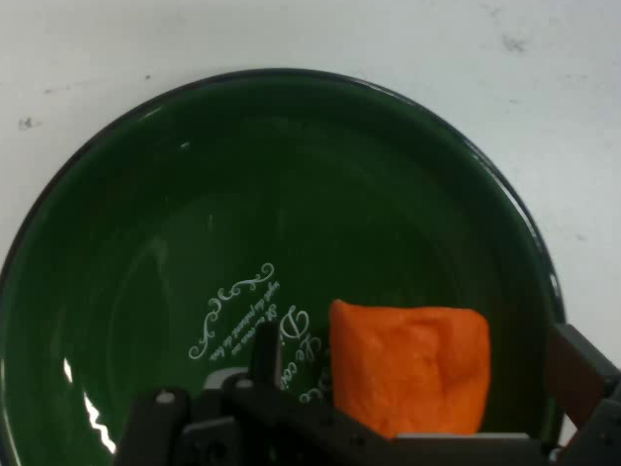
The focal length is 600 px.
Input: Find the depth of the dark green plate at <192, 192>. Spell it out.
Output: eleven inches
Input: Find the depth of the point at <85, 335>. Spell it out.
Output: ten inches
Input: From this vantage point, how far off is the point at <598, 310>? Spell it out.
Output: ten inches
Input: Estimate how far from the lens the point at <421, 65> is. Spell it out.
Output: twelve inches
Input: Work out how far the point at <561, 246> is from the camera's viewpoint. Spell it out.
Output: eleven inches
Input: What's the camera's distance to the point at <52, 203>? Spell it out.
Output: ten inches
Input: Can you tell how far the point at <292, 326> is from the camera? Spell it out.
Output: ten inches
Input: For the log: distance between the dark green plate at <192, 192> and the point at <41, 98>? Spell it out.
Output: four inches
